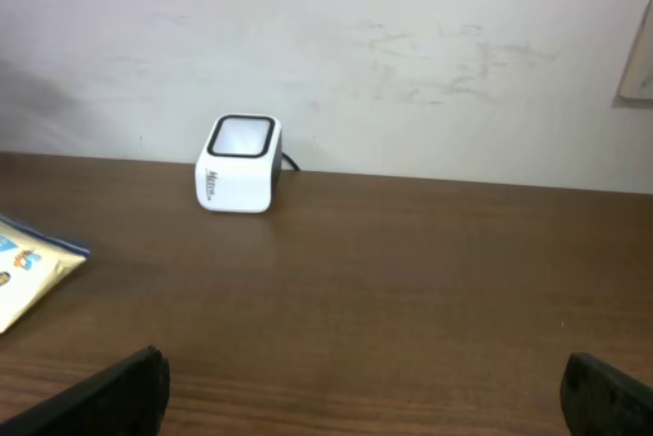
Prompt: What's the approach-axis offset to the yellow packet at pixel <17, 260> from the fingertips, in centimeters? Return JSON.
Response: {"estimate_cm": 21.8}

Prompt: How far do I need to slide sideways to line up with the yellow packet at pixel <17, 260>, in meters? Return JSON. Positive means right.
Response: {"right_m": -0.288}

